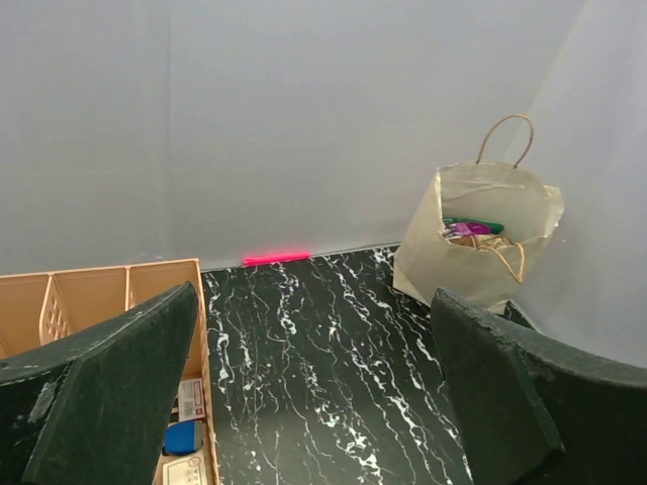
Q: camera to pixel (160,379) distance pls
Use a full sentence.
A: The estimated depth of pixel (160,379) from the camera is 4.6 in.
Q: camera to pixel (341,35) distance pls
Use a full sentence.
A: The estimated depth of pixel (341,35) from the camera is 26.5 in.
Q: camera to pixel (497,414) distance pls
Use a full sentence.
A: The estimated depth of pixel (497,414) from the camera is 3.7 in.
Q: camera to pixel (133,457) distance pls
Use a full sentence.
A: The estimated depth of pixel (133,457) from the camera is 3.9 in.
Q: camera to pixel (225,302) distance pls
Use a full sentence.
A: The estimated depth of pixel (225,302) from the camera is 31.5 in.
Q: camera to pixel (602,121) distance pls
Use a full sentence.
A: The estimated depth of pixel (602,121) from the camera is 30.0 in.
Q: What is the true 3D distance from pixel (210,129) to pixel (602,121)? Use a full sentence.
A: The distance separating pixel (210,129) and pixel (602,121) is roughly 29.4 in.
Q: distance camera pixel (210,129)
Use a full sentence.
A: From the lens, pixel (210,129) is about 27.3 in away.
